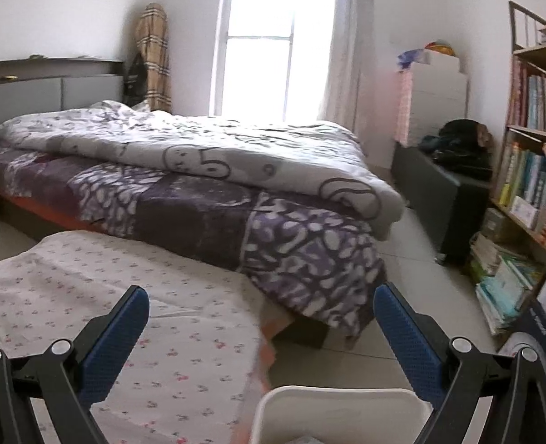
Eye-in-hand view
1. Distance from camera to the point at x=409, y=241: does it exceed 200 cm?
Nope
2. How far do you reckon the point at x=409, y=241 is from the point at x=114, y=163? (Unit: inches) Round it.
53 in
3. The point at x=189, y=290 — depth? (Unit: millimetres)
449 mm
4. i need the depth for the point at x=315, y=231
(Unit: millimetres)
525 mm
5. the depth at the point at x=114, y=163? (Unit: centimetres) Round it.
78 cm
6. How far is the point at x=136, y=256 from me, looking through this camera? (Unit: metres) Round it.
0.50 m
